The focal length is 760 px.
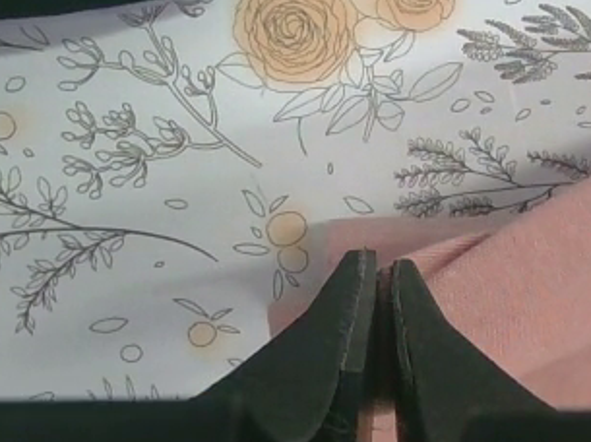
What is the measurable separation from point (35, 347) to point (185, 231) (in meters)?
0.06

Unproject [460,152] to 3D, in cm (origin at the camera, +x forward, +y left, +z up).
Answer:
(24.6, -5.4, 2.3)

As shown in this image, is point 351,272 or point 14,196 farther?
point 14,196

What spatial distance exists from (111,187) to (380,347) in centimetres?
15.7

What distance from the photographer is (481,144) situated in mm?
246

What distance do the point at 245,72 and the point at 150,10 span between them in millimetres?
36

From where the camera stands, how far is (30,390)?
0.814ft

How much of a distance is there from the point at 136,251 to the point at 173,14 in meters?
0.08

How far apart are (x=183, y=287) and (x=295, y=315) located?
0.04 m

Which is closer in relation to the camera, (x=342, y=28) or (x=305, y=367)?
(x=305, y=367)

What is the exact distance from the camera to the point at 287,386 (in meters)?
0.09

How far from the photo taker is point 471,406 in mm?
78

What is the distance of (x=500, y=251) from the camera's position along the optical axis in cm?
17.2

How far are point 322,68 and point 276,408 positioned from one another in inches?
7.11

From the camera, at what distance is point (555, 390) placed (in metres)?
0.23

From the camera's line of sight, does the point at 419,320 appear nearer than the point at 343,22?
Yes

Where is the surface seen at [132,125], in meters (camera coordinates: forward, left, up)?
(0.246, 0.051, 0.030)

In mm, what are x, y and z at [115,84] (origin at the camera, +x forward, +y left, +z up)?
(245, 56, 43)

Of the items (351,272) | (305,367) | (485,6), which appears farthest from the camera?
(485,6)

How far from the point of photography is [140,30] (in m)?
0.24

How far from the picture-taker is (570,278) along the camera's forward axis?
0.17 metres

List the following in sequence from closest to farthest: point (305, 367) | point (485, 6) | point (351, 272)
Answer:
point (305, 367), point (351, 272), point (485, 6)

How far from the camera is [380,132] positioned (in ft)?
0.81
